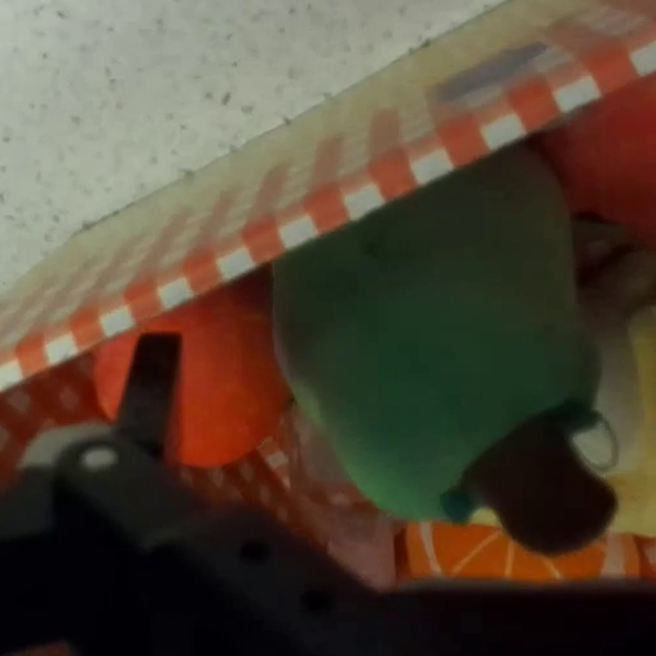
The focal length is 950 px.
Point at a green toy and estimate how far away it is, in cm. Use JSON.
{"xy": [427, 326], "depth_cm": 15.3}
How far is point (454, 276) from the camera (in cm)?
15.6
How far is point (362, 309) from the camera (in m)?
0.161
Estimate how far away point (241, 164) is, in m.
0.204
